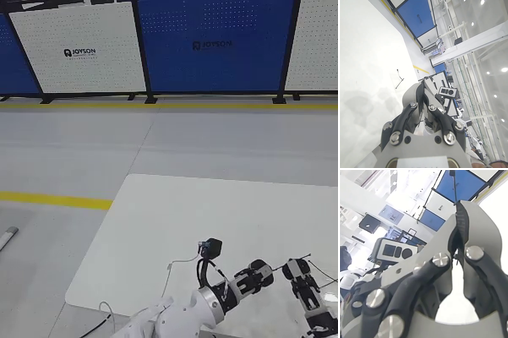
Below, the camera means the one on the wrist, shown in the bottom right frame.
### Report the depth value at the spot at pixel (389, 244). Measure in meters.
0.296m

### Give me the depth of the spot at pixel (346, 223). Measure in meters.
5.114m

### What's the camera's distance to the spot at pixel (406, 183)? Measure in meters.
5.535m

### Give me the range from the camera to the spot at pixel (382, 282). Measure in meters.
0.189m

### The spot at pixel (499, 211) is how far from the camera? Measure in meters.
0.478m

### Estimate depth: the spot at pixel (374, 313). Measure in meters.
0.081m

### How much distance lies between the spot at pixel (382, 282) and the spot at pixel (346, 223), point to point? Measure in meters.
5.379m

